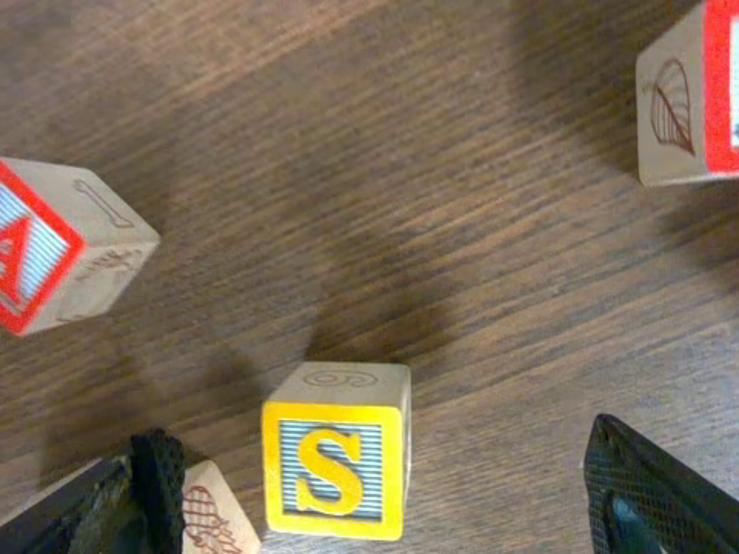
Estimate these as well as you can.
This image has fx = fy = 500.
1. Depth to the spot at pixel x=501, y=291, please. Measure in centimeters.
12.7 cm
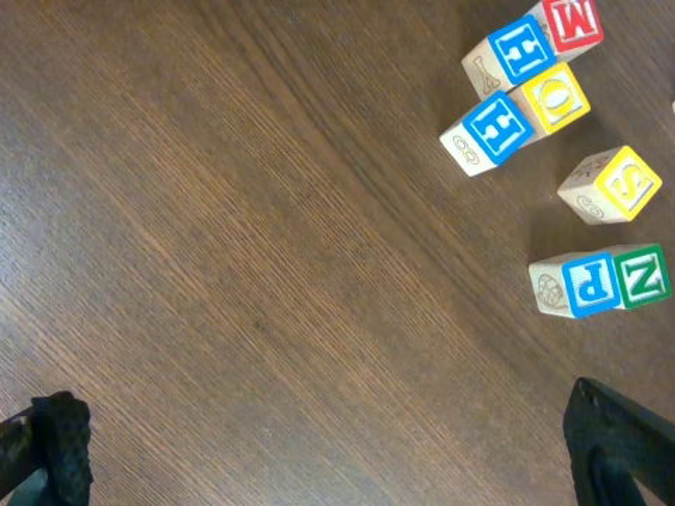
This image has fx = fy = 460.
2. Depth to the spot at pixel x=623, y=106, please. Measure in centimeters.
29.0 cm
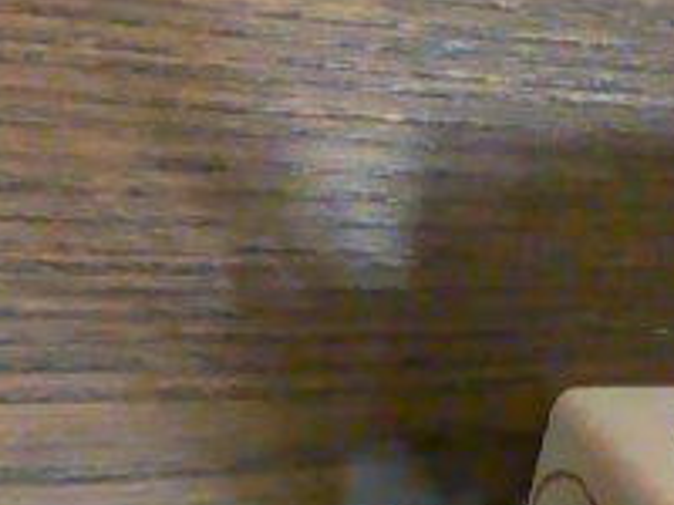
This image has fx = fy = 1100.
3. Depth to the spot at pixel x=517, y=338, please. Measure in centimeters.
9.8 cm
